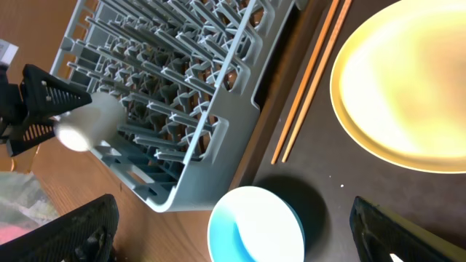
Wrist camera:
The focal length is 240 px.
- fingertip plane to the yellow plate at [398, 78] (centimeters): 18.3
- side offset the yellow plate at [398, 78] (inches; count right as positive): +7.1
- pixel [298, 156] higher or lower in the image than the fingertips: higher
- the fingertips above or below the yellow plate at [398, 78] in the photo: below
